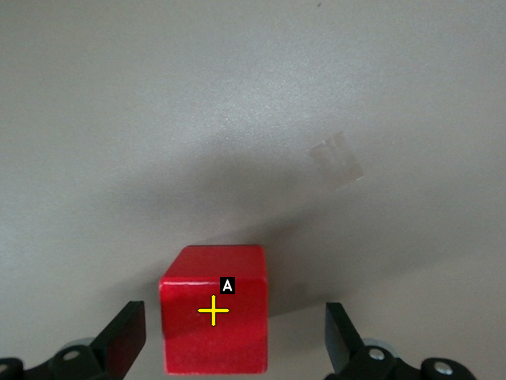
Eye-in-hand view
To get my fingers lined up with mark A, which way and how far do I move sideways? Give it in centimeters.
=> left 0.9
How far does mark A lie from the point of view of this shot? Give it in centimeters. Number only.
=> 14.2
